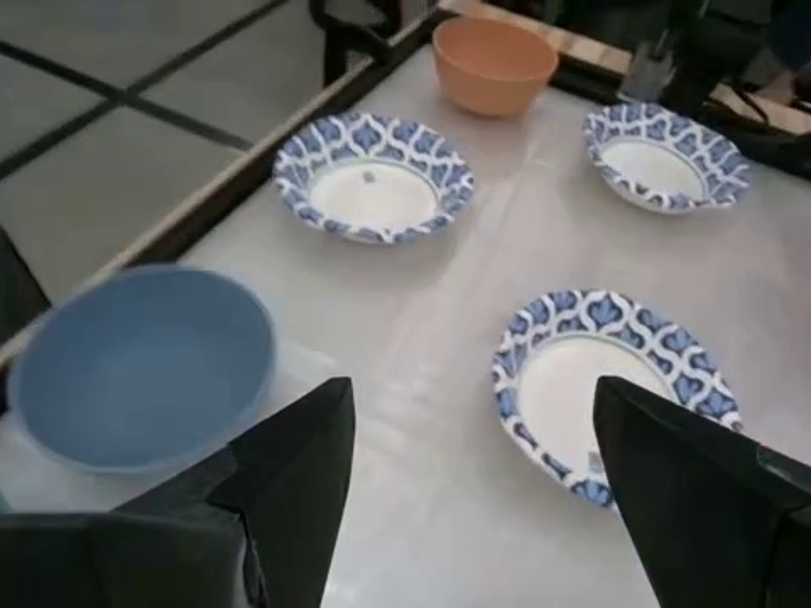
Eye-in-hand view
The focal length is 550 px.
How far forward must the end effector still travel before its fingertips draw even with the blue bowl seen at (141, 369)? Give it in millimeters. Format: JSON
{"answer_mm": 258}
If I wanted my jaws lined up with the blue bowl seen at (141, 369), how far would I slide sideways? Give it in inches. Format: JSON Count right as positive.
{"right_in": -8.5}
